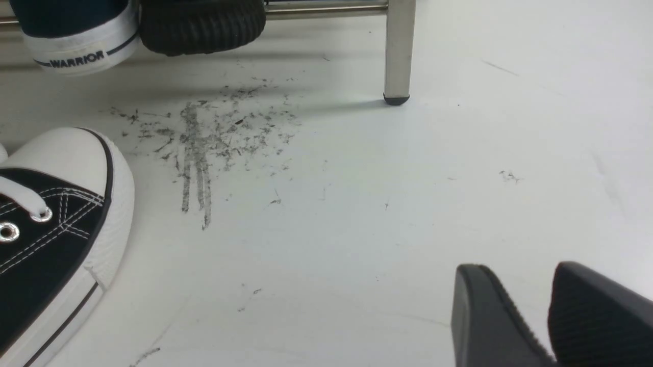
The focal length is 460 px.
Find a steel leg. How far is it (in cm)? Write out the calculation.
Pixel: (400, 31)
Edge pixels: (386, 51), (412, 53)
Size in pixels = √((412 − 386)² + (53 − 51)²) = 26 px
Physical size ≈ 2.0 cm
Depth = focal length × physical size / size in pixels = 460 × 2.0 / 26 = 35.4 cm
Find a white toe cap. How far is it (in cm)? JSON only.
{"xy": [64, 153], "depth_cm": 27.5}
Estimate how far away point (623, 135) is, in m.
0.351
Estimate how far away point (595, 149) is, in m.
0.340
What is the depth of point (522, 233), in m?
0.285
